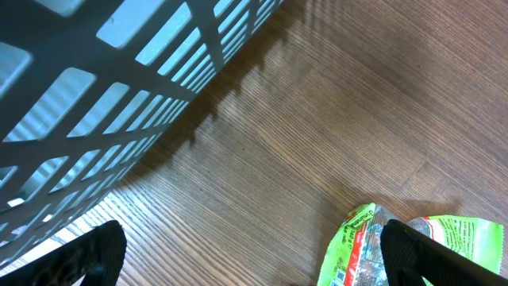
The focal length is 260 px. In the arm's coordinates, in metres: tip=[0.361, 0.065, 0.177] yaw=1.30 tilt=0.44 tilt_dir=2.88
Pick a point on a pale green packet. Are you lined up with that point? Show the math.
Pale green packet: at (470, 235)
Going straight down, the gripper lands at: (254, 171)
Error right in the image ≈ 0.226 m
Error up in the image ≈ -0.062 m
Image right, in the arm's axes = (cos(yaw), sin(yaw)) = (cos(1.30), sin(1.30)) = (0.267, 0.964)
Image up, in the arm's axes = (-sin(yaw), cos(yaw)) = (-0.964, 0.267)
Move = error right · image right + error up · image up = 0.226 · (0.267, 0.964) + (-0.062) · (-0.964, 0.267) = (0.120, 0.201) m
Goal = tip + move = (0.361, 0.065) + (0.120, 0.201) = (0.481, 0.266) m
Distance to move = √(0.120² + 0.201²) = 0.234 m
Lined up (within 0.02 m)? 0.234 ≥ 0.02, so no
